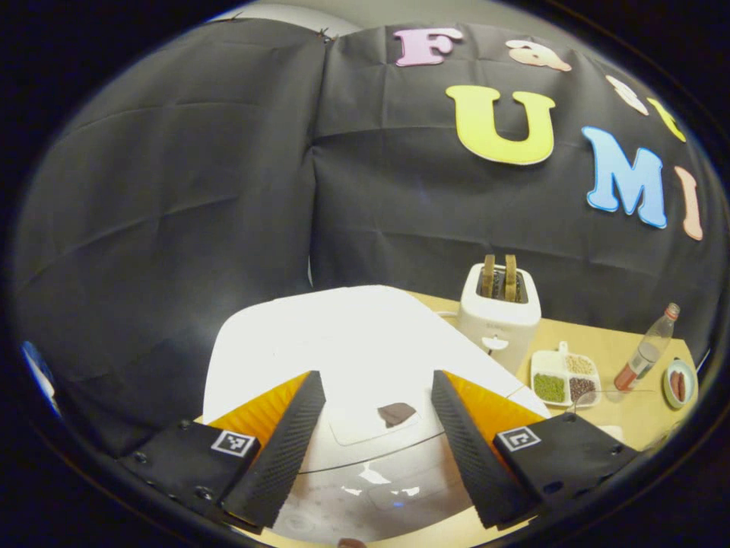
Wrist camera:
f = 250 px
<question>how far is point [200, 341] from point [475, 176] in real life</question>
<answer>871 mm</answer>
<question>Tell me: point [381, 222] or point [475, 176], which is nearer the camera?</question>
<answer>point [475, 176]</answer>
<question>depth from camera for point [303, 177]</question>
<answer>686 mm</answer>
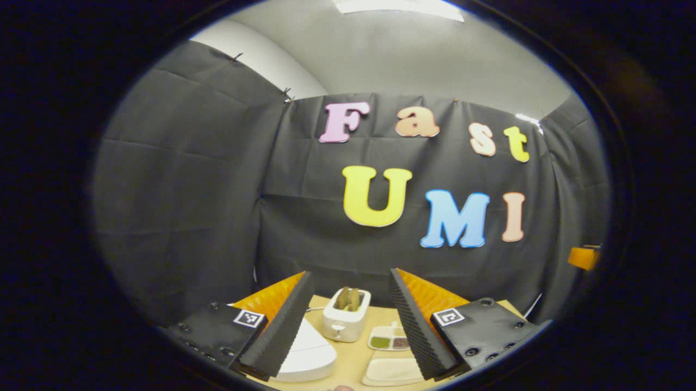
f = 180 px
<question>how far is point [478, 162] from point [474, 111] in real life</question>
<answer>234 mm</answer>
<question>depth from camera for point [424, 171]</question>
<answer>456 mm</answer>
